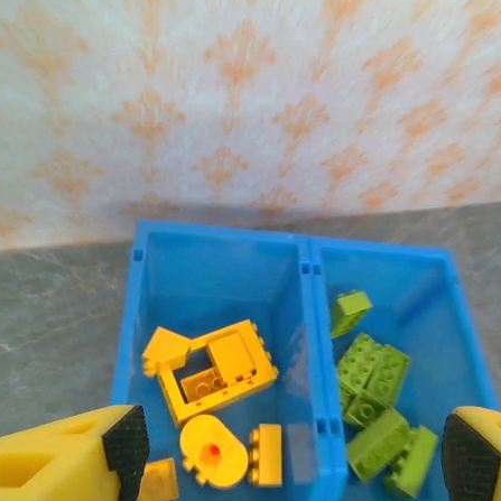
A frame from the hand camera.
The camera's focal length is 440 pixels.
Facing the camera, which way do I nudge the green brick at column 402, row 483 so it gets nearer the orange lego at column 158, row 483, my left or right? right
If someone blew on the green brick at column 402, row 483 from the side facing the middle of the photo, which way would it drift in the image, left or right? right
If the picture were mirrored top-to-bottom, would the lime green lego at column 348, row 309 then sit nearer the top edge than the orange lego at column 158, row 483? no
If something struck the lime green lego at column 348, row 309 on its left as seen in the photo, would the lime green lego at column 348, row 309 move toward the middle or the edge of the frame? the edge
Which side border of the image, right or left, has more space between it and the orange lego at column 158, row 483? right
